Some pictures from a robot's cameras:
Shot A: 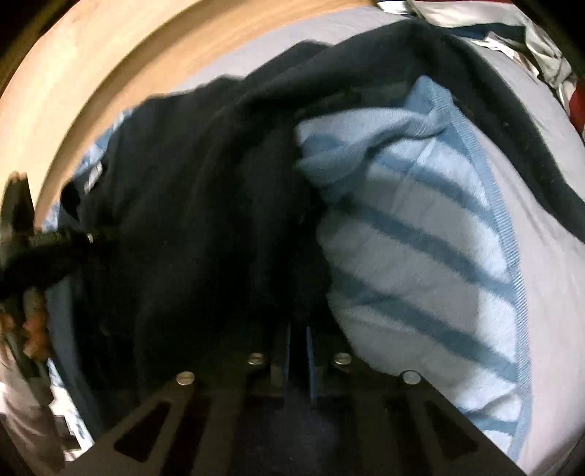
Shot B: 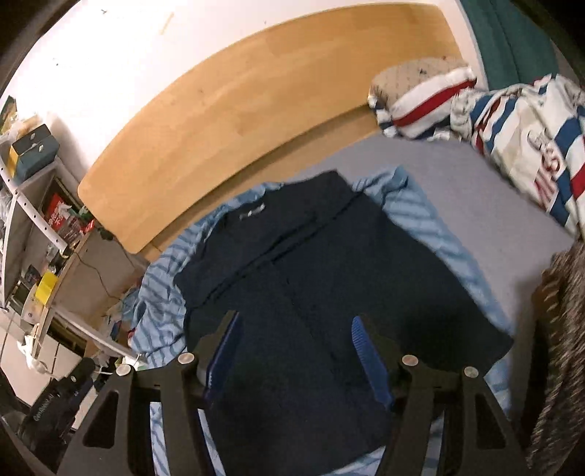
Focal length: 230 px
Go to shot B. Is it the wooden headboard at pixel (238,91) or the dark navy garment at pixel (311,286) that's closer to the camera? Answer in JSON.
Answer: {"estimate": "dark navy garment"}
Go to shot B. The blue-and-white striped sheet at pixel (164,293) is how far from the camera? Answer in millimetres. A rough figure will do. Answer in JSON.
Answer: {"estimate_mm": 527}
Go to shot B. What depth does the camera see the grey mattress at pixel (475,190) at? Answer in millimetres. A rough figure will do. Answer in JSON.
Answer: {"estimate_mm": 339}
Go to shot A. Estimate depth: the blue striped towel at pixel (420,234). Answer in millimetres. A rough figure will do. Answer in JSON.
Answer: {"estimate_mm": 93}
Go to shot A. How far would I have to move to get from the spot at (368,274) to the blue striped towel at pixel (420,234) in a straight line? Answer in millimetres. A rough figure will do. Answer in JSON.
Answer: {"estimate_mm": 32}
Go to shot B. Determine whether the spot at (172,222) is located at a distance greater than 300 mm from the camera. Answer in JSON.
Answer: {"estimate": true}
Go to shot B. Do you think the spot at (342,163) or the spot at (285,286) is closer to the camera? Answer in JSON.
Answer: {"estimate": "spot at (285,286)"}
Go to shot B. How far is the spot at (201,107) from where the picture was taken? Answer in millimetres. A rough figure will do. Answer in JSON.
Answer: {"estimate_mm": 472}
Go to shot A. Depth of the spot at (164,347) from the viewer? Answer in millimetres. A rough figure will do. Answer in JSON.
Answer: {"estimate_mm": 102}
